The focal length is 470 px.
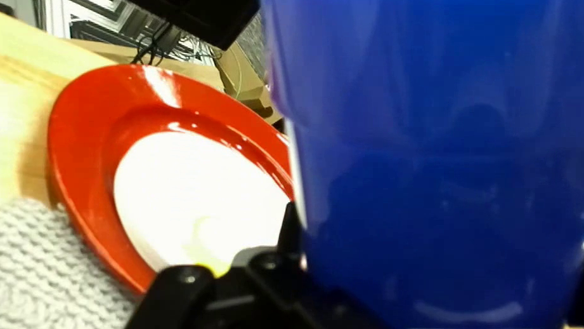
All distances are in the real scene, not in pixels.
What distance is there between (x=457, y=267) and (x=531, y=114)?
36mm

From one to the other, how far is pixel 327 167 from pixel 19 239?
0.687 ft

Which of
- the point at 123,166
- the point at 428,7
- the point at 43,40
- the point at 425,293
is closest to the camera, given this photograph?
the point at 428,7

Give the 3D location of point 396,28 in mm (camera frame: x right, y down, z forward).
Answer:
(16, -21, 70)

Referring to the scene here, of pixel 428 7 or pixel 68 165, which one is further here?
pixel 68 165

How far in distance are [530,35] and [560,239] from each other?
0.156ft

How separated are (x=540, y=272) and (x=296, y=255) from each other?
60 mm

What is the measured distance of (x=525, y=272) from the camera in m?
0.09

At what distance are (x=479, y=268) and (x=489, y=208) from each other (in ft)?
0.05

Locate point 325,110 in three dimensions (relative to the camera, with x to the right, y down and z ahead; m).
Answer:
(0.006, -0.010, 0.085)

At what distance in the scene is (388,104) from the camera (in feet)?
0.25

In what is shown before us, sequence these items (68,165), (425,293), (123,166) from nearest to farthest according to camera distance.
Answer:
(425,293), (68,165), (123,166)

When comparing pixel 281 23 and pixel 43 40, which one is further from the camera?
pixel 43 40

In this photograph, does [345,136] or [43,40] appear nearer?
[345,136]

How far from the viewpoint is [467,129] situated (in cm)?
7.4

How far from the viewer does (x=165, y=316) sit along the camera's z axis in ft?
0.32

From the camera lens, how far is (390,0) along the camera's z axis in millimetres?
68

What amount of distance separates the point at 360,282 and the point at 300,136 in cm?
3.6

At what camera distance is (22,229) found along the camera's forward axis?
0.24 m

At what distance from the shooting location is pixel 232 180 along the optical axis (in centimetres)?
38.3

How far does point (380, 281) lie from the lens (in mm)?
99

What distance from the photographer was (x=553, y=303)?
0.10 m

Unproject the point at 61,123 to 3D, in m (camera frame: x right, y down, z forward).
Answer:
(-0.140, -0.025, 0.299)
